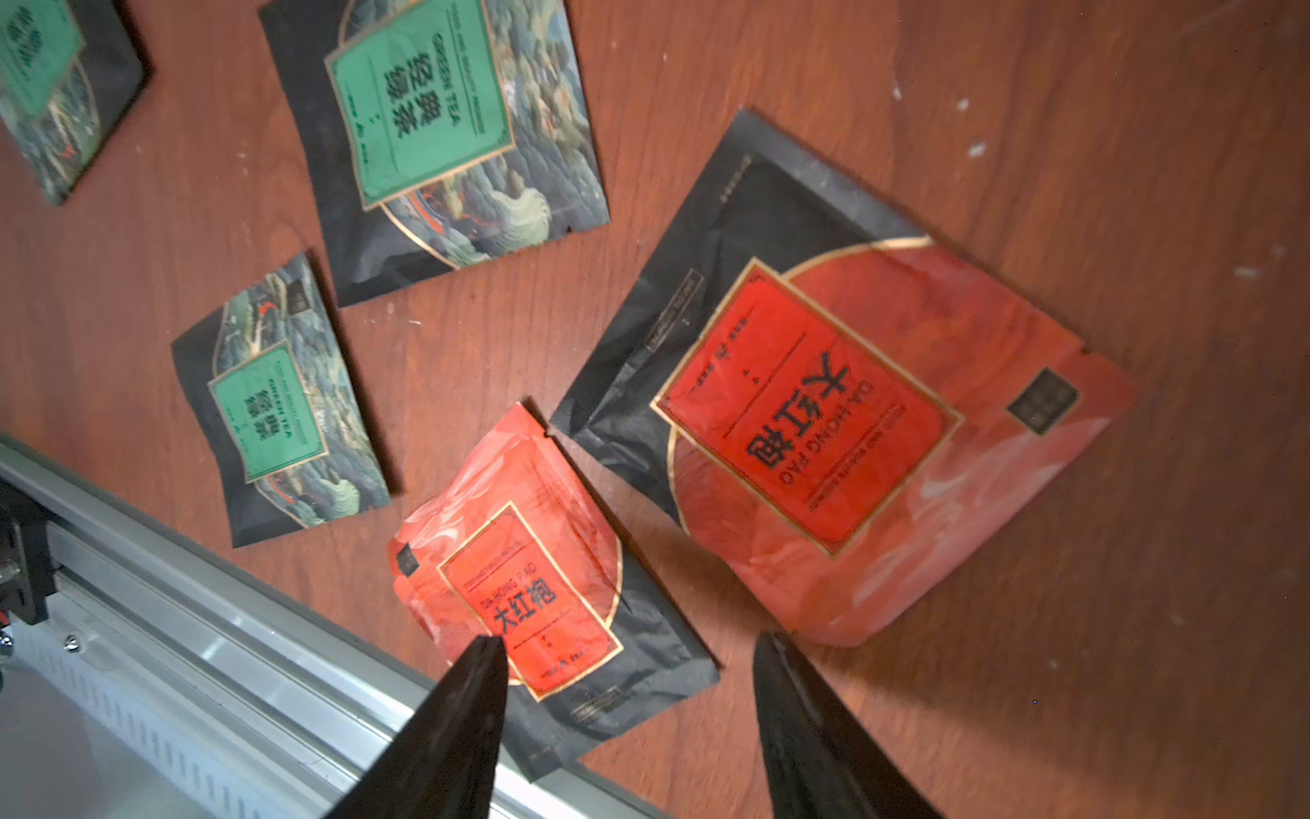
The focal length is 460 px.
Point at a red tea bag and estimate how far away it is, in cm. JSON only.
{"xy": [817, 411], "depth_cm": 9.9}
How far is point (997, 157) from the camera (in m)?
0.084
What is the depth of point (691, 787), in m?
0.133
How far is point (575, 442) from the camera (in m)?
0.125
